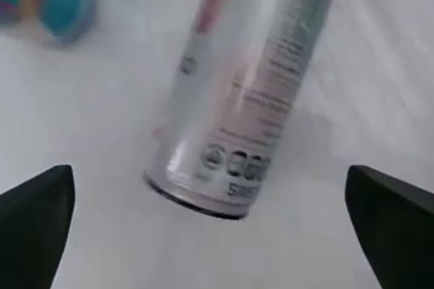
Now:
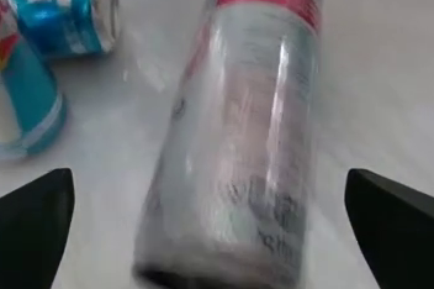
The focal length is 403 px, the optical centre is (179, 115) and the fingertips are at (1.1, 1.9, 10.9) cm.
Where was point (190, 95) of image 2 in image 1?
[200, 53]
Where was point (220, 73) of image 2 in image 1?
[227, 44]
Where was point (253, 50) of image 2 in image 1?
[261, 24]
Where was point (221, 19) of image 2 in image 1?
out of view
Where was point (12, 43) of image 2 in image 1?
out of view
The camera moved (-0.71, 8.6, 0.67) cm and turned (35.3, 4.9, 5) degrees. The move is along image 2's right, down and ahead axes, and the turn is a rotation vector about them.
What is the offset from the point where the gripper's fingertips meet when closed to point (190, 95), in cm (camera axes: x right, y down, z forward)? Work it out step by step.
Match in image 1: (200, 53)
Lens distortion: small
Without the rotation = (200, 53) rotated by (-35.3, -4.9, -5) degrees = (171, 316)
Disparity in y = 316 - 95 = 221 px
Pixels from centre = 316 - 115 = 201 px
Depth = (focal length * move down - pixels from centre * move ahead) / disparity = (403 * 8.6 - 201 * 0.67) / 221 = (3465.8 - 134.67) / 221 = 3331.13 / 221 = 15.1 cm
Right of the camera = (x - centre x) * depth / focal length = (190 - 179) * 15.1 / 403 = 0.4 cm
Down from the camera = (y - centre y) * depth / focal length = (95 - 115) * 15.1 / 403 = -0.7 cm
Offset = (right, down, depth) - fingertips = (0.4, -0.7, 15.1) - (1.1, 1.9, 10.9) = (-0.7, -2.6, 4.2) cm
Would the fingertips close on that exact spot? no
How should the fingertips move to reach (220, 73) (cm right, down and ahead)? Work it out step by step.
Match in image 1: (227, 44)
Lens distortion: small
Without the rotation = (227, 44) rotated by (-35.3, -4.9, -5) degrees = (199, 302)
Disparity in y = 302 - 73 = 229 px
Pixels from centre = 302 - 115 = 187 px
Depth = (focal length * move down - pixels from centre * move ahead) / disparity = (403 * 8.6 - 187 * 0.67) / 229 = (3465.8 - 125.29) / 229 = 3340.51 / 229 = 14.6 cm
Right of the camera = (x - centre x) * depth / focal length = (220 - 179) * 14.6 / 403 = 1.5 cm
Down from the camera = (y - centre y) * depth / focal length = (73 - 115) * 14.6 / 403 = -1.5 cm
Offset = (right, down, depth) - fingertips = (1.5, -1.5, 14.6) - (1.1, 1.9, 10.9) = (0.4, -3.4, 3.7) cm
Would the fingertips close on that exact spot? no
